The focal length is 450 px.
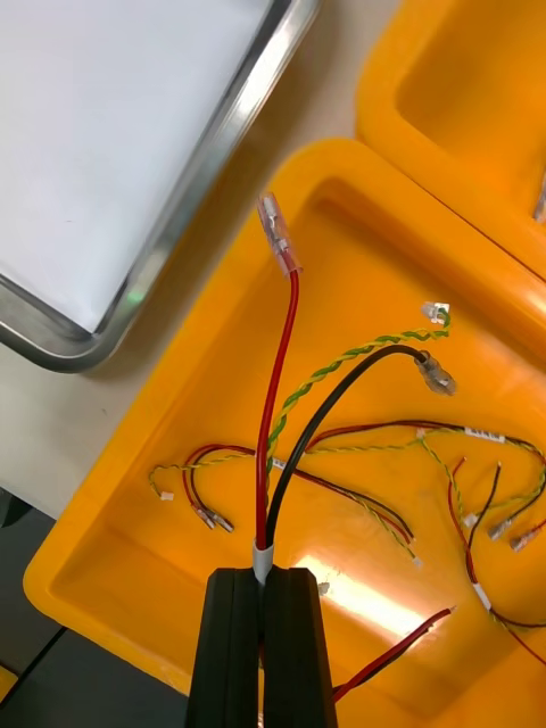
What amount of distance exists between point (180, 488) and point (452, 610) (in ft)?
0.69

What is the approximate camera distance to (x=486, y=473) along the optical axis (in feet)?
0.93

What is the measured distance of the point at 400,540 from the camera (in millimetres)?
302

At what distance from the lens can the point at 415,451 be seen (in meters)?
0.28

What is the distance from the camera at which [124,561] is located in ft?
1.01

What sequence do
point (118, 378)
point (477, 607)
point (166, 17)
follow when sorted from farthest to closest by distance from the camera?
point (477, 607) > point (118, 378) > point (166, 17)

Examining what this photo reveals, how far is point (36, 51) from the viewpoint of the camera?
9.14 inches

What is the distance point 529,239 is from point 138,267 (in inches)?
7.75

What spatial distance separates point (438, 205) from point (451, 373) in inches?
4.63

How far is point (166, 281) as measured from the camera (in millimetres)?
267

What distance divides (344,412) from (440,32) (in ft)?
0.63

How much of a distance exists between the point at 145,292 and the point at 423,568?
0.848 ft

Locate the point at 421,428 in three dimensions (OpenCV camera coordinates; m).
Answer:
(0.097, 0.040, 0.276)

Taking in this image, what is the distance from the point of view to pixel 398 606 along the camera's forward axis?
320 millimetres

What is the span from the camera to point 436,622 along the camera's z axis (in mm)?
322

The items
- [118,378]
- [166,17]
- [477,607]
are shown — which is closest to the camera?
[166,17]

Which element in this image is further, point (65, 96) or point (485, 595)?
point (485, 595)

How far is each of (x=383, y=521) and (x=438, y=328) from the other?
0.13 metres

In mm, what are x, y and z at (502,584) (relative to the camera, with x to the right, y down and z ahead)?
(164, 152, 306)

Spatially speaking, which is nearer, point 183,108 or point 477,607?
point 183,108

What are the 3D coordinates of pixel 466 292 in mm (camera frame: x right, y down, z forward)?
(103, -36, 226)

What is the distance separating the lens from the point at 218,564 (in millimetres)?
324
